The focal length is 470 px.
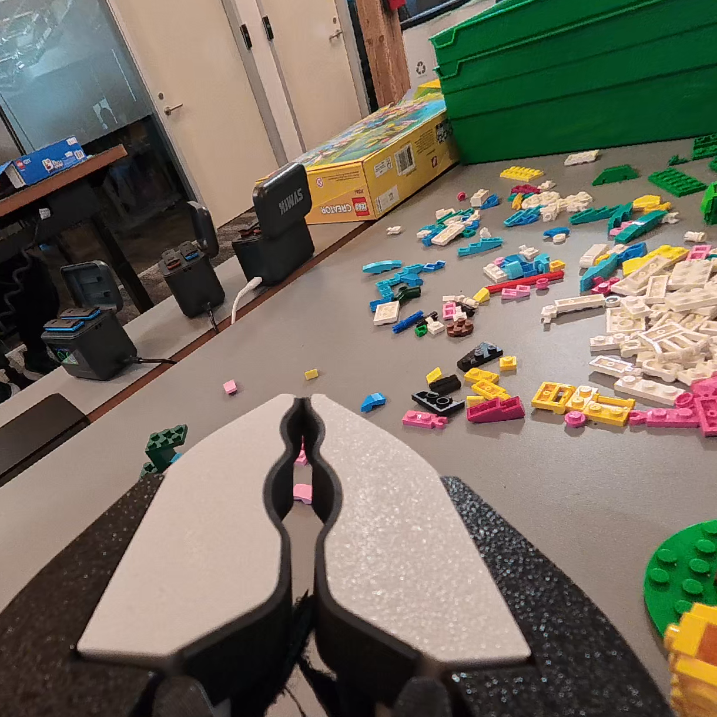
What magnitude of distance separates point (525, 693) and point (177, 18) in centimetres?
470.4

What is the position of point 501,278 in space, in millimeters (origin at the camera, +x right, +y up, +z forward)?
(94, 50, 351)

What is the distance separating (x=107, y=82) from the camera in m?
3.494

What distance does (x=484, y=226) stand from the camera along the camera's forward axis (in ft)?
1.467

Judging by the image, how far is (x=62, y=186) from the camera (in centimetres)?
135.6

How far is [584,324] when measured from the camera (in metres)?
0.284

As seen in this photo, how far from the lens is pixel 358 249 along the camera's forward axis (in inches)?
19.53

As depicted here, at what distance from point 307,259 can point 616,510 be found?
15.82 inches

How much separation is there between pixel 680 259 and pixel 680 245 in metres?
0.020

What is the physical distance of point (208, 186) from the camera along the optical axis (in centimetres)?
413.7

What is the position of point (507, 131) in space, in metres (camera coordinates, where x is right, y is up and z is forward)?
(0.149, 0.228, 0.565)

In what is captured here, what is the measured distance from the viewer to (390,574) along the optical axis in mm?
72

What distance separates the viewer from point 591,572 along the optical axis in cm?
16.0

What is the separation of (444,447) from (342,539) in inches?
6.22

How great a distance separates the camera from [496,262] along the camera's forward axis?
1.216ft

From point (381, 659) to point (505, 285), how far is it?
0.303 metres

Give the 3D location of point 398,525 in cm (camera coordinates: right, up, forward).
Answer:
(0.7, -3.0, 8.2)
